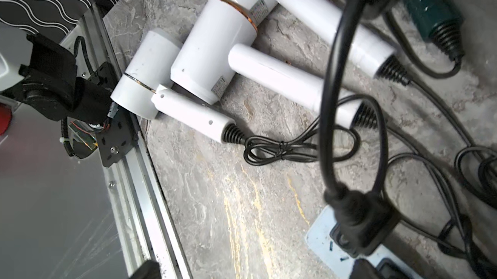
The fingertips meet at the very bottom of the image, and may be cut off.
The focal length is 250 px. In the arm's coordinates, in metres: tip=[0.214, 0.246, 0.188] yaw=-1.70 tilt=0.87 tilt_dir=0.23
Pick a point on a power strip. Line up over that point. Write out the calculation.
Power strip: at (322, 240)
Where the gripper would land: (326, 246)
Gap right in the image ~ -0.004 m
Gap up in the image ~ 0.006 m
Image right, in the arm's axes = (cos(yaw), sin(yaw)) = (cos(-1.70), sin(-1.70)) = (-0.129, -0.992)
Image up, in the arm's axes = (-sin(yaw), cos(yaw)) = (0.992, -0.129)
Move = gap right * image right + gap up * image up = -0.004 * (-0.129, -0.992) + 0.006 * (0.992, -0.129) = (0.006, 0.003) m
Target = tip + move = (0.214, 0.246) + (0.006, 0.003) = (0.220, 0.249) m
Length of the move = sqrt(0.006**2 + 0.003**2) = 0.007 m
Lined up before the move (within 0.02 m)? 0.007 < 0.02, so yes
